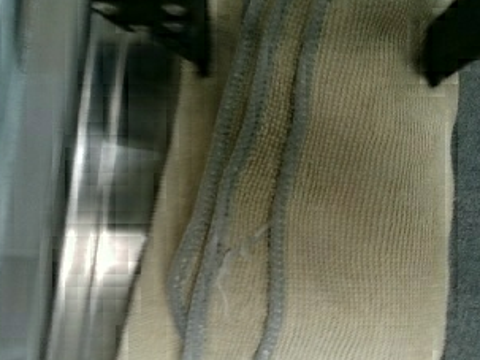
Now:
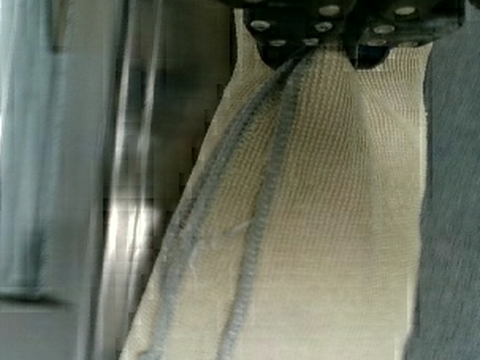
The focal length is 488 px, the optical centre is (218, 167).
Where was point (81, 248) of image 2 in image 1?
[27, 283]
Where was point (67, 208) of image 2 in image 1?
[15, 235]
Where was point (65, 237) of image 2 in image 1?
[10, 269]
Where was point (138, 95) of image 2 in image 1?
[106, 110]
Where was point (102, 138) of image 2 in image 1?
[61, 156]
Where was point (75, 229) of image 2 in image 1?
[22, 260]
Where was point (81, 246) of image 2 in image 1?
[28, 281]
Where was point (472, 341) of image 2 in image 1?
out of view
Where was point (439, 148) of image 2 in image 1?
hidden
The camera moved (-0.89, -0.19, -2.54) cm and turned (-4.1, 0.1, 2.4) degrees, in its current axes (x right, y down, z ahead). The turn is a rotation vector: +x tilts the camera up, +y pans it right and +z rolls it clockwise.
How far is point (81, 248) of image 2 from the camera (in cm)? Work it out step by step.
Same point in image 1: (27, 283)
Lens distortion: small
Corrected for the turn = (27, 283) rotated by (4.1, -0.1, -2.4) degrees = (33, 254)
Disparity in x = 33 − 81 = -48 px
Pixels from centre = 33 − 218 = -185 px
Depth = (focal length × move right − pixels from centre × move ahead) / disparity = (488 × (-0.89) − (-185) × (-2.54)) / (-48) = (-434.32 − 469.9) / (-48) = -904.22 / (-48) = 18.8 cm
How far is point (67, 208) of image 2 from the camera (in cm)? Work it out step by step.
Same point in image 1: (15, 235)
Lens distortion: small
Corrected for the turn = (15, 235) rotated by (4.1, -0.1, -2.4) degrees = (18, 208)
Disparity in x = 18 − 67 = -49 px
Pixels from centre = 18 − 218 = -200 px
Depth = (focal length × move right − pixels from centre × move ahead) / disparity = (488 × (-0.89) − (-200) × (-2.54)) / (-49) = (-434.32 − 508) / (-49) = -942.32 / (-49) = 19.2 cm
